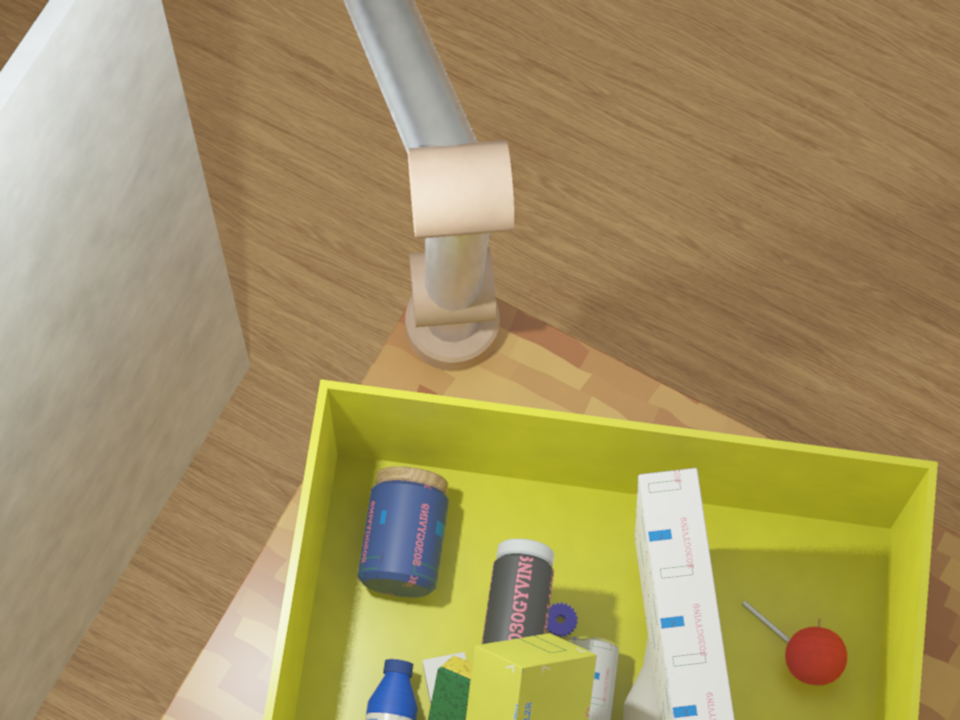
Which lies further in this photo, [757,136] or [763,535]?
[757,136]

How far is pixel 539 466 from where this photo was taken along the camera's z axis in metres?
2.467

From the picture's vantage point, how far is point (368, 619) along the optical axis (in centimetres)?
246.6

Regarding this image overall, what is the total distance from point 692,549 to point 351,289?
1.295m

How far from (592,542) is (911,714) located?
16.49 inches

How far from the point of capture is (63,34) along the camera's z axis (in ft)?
7.140

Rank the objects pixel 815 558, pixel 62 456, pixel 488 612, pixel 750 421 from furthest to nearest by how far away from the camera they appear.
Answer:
1. pixel 750 421
2. pixel 62 456
3. pixel 815 558
4. pixel 488 612

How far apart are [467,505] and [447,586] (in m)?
0.090

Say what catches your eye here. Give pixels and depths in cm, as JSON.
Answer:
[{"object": "gear", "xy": [566, 615], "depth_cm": 246.1}]

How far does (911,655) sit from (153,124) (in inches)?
37.54

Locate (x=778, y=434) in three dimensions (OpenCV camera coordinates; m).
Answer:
(0.419, 0.105, 3.363)

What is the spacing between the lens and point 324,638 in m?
2.459

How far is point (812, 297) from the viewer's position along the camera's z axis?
135.13 inches

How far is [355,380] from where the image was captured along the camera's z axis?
3384 mm

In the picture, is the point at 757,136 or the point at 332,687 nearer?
the point at 332,687

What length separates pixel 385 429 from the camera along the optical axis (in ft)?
7.941

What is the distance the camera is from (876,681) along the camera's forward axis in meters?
2.450

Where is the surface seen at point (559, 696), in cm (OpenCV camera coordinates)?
(7.4, 31.1, 221.6)
